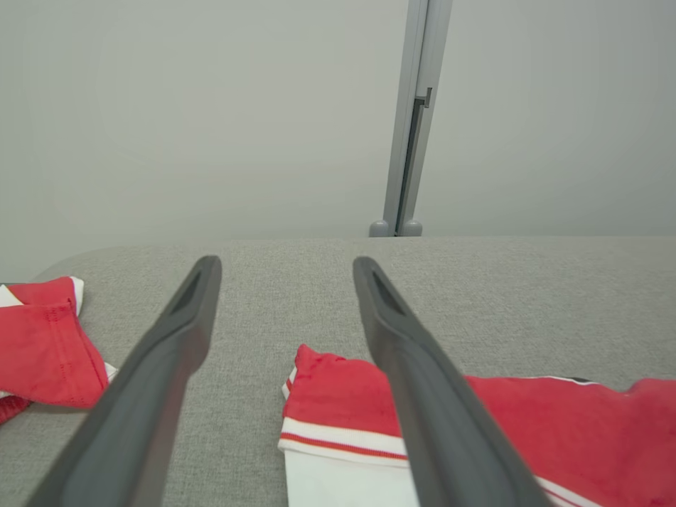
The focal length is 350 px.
> Who is nearer to the camera, pixel <612, 114> or the garment at pixel <555, 431>? It may not be in the frame, in which case answer NOT_FOUND.
Comparing how far pixel <612, 114> and the garment at pixel <555, 431> are from the camera, the nearer is the garment at pixel <555, 431>.
> Estimate how far from the lens pixel <294, 315> is.
The camera depth at pixel <294, 315> is 12.0 inches.
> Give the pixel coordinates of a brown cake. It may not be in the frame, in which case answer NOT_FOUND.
NOT_FOUND
> From where this photo was taken, how far away is pixel <41, 202>?
The estimated depth of pixel <41, 202> from the camera is 26.4 inches.
